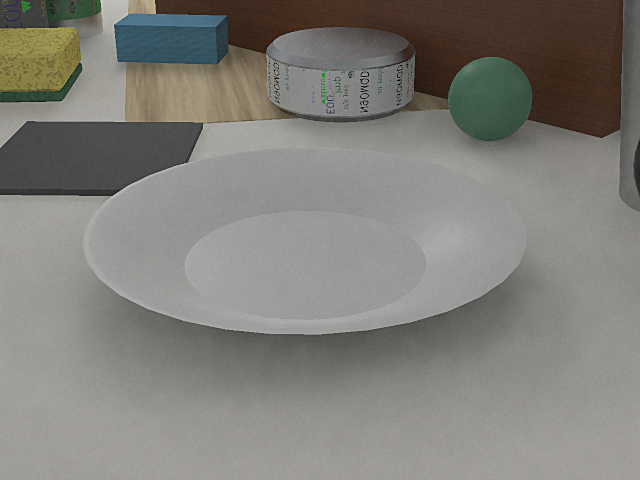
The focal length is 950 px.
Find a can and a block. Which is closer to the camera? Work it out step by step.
Can: at (340, 74), depth ≈ 50.6 cm
Block: at (171, 38), depth ≈ 62.9 cm
Depths: 50.6 < 62.9
Closer to the camera: can
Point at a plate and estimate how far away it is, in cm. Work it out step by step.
Pixel: (304, 240)
Opposite edges: (83, 241), (526, 241)
Apparent size = 526 − 83 = 443 px
Real size ≈ 15.9 cm
Distance = focal length × real size ÷ apparent size = 950 × 15.9 ÷ 443 = 34.1 cm
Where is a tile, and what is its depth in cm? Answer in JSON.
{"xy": [91, 155], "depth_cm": 47.0}
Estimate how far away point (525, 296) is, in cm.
34.4
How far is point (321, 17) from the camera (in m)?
0.610
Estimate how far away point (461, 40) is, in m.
0.540
